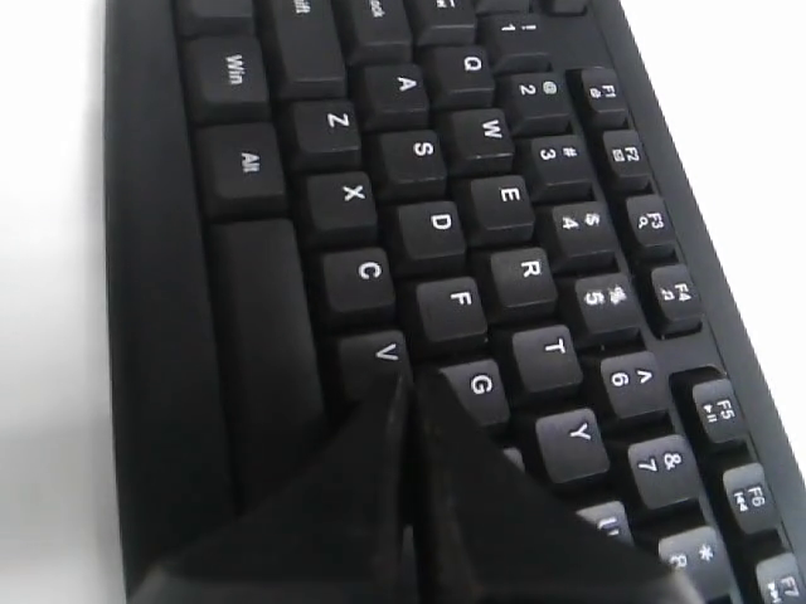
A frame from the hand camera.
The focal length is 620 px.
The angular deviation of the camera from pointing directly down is 23°.
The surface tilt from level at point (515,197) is 2°.
